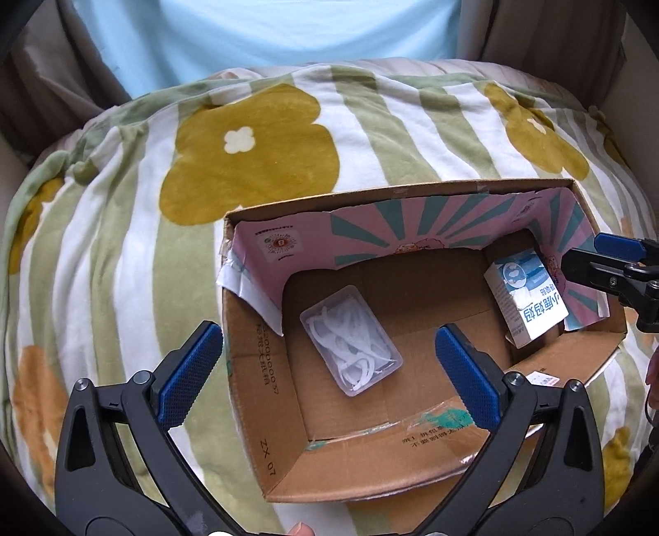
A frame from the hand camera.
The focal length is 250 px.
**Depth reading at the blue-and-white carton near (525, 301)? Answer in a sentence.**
Looking through the camera, the blue-and-white carton near (525, 301) is about 184 mm away.

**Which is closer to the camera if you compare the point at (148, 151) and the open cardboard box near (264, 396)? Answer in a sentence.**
Between the point at (148, 151) and the open cardboard box near (264, 396), the lens is nearest to the open cardboard box near (264, 396).

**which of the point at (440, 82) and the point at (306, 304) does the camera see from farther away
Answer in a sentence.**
When the point at (440, 82) and the point at (306, 304) are compared by camera distance, the farther is the point at (440, 82).

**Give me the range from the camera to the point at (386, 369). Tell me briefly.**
The depth of the point at (386, 369) is 195 mm.

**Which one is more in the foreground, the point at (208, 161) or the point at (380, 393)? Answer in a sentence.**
Comparing how far the point at (208, 161) and the point at (380, 393) are from the camera, the nearer is the point at (380, 393).

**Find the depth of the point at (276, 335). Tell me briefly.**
The depth of the point at (276, 335) is 196 mm.

